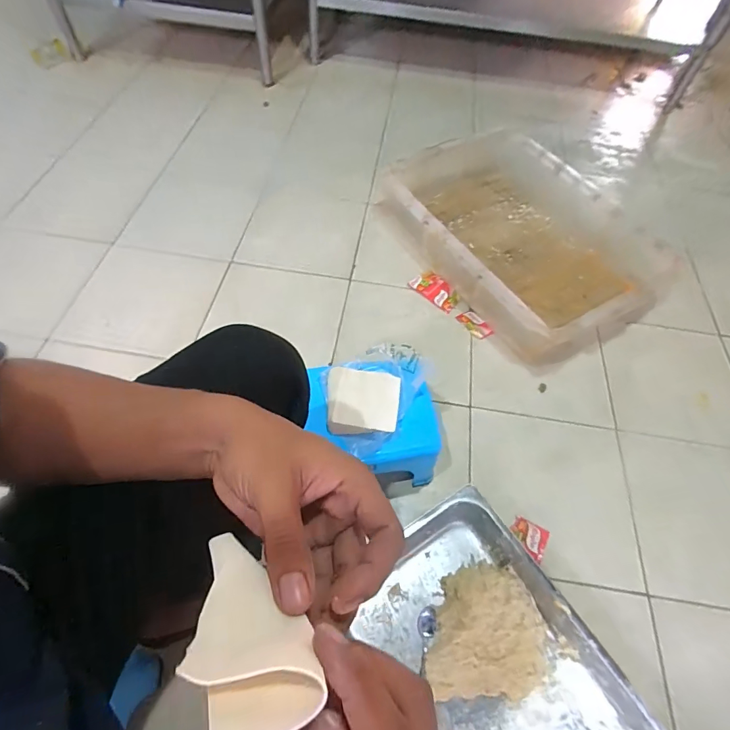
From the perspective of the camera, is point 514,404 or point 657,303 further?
point 657,303

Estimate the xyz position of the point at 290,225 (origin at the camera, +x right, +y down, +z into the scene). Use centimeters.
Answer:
(-21.3, -39.7, 120.1)

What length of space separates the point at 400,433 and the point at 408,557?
0.727ft

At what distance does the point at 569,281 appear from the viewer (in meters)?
1.089

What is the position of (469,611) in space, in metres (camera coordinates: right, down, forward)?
(0.161, 0.378, 0.647)

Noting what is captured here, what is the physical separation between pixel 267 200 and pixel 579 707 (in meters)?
1.279

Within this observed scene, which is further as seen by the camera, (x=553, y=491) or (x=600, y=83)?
(x=600, y=83)

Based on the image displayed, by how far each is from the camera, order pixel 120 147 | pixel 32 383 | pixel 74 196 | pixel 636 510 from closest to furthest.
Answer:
pixel 32 383 → pixel 636 510 → pixel 74 196 → pixel 120 147

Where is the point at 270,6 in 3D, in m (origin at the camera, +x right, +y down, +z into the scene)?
(-0.336, -1.276, 1.498)

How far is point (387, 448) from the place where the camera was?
0.654 metres

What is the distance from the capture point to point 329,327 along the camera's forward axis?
3.251 ft

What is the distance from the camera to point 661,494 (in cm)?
82.1

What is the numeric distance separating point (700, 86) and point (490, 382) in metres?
1.882

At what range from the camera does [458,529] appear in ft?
2.399

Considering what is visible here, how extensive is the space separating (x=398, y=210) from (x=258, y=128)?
0.642 meters

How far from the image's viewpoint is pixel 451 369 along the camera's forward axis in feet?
3.028

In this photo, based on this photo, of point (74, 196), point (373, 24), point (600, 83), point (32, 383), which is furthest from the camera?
point (600, 83)

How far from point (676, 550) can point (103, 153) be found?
1.820 metres

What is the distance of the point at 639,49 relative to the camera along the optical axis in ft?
5.597

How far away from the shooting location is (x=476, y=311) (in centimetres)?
103.2

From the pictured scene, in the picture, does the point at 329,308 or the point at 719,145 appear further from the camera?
the point at 719,145

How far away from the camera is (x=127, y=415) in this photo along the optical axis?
30.6cm

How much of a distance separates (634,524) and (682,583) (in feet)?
0.361
